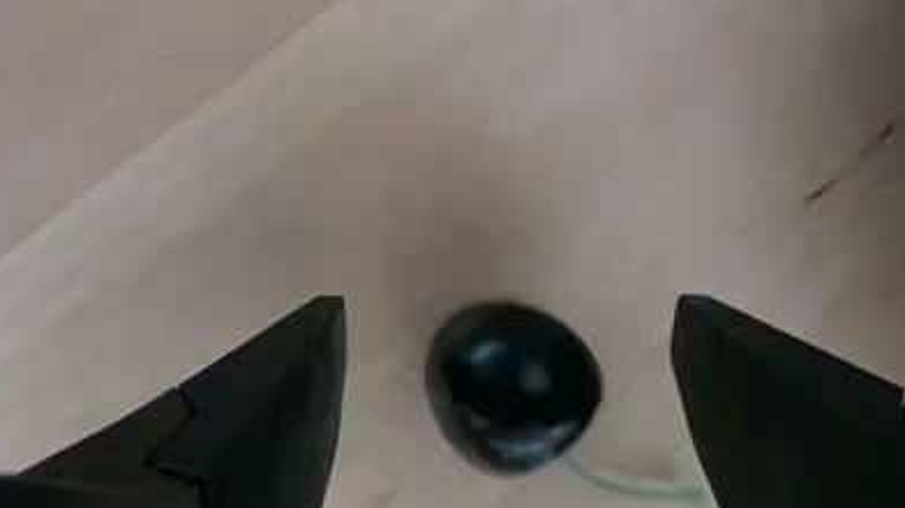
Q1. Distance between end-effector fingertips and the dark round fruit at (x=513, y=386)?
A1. about 0.9 cm

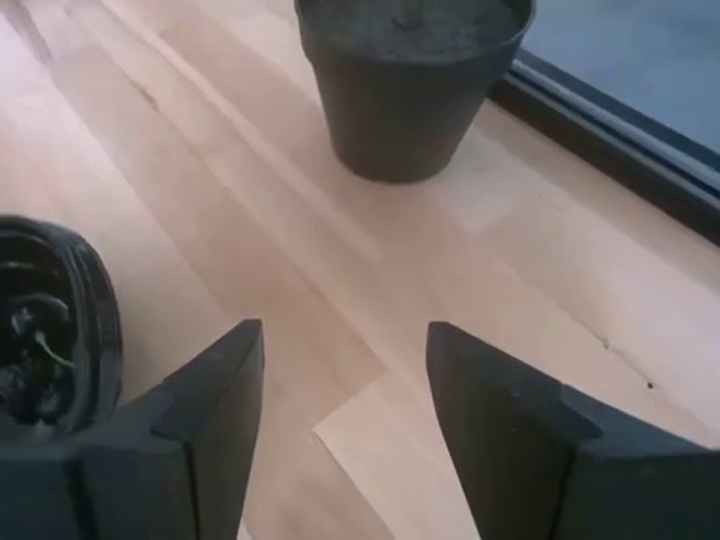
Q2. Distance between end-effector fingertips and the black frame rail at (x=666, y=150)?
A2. about 29.3 cm

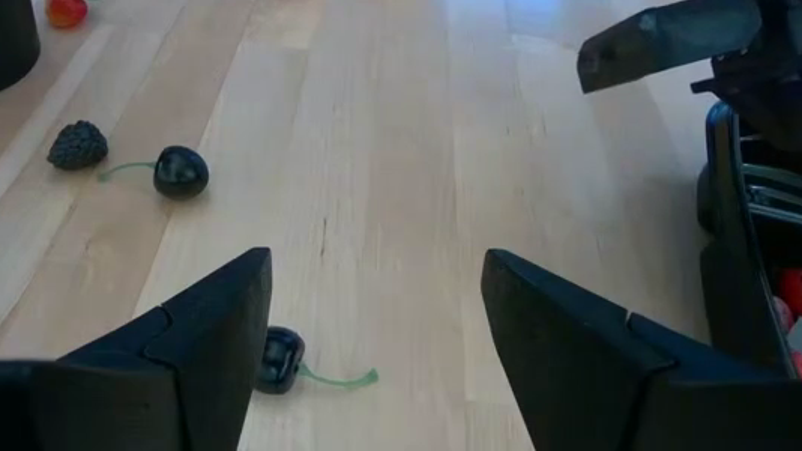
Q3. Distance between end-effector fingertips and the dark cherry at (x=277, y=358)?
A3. about 8.8 cm

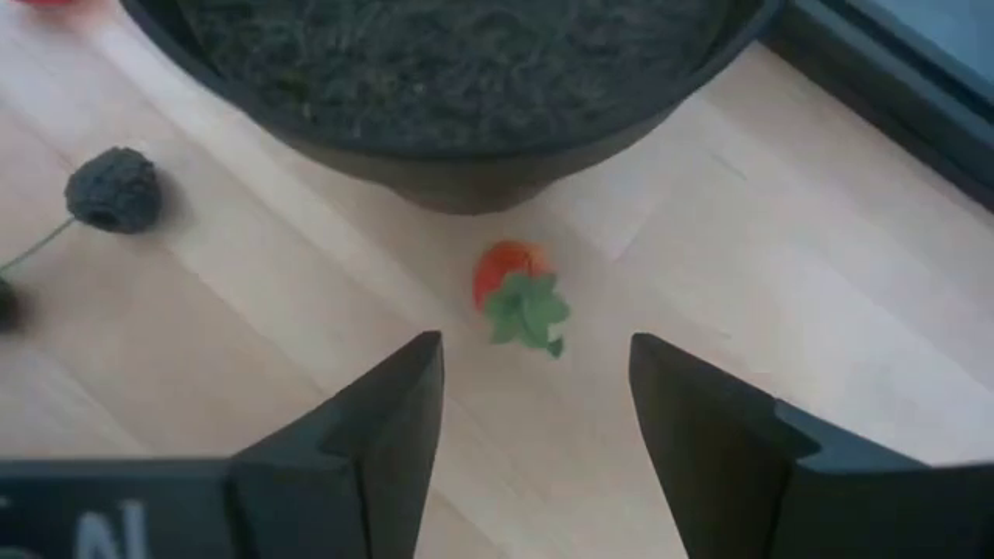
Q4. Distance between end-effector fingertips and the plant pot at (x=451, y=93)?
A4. about 5.8 cm

